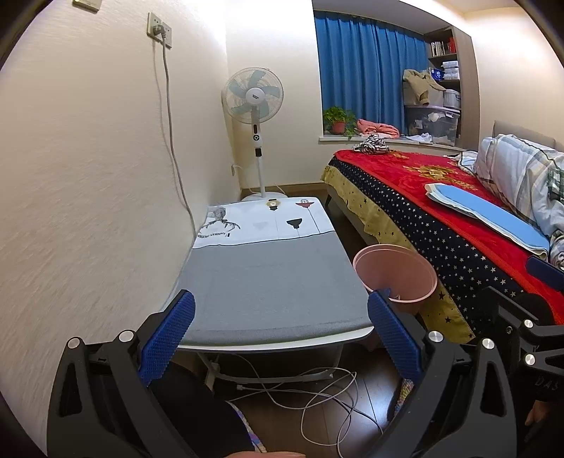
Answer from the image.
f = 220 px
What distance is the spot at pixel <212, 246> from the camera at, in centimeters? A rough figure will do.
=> 67
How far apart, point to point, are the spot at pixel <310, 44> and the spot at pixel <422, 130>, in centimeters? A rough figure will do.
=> 164
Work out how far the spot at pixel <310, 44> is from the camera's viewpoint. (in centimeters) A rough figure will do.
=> 137
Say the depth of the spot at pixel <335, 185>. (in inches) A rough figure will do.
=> 53
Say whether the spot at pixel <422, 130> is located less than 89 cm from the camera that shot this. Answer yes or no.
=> no
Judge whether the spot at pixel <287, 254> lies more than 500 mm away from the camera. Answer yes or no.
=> yes
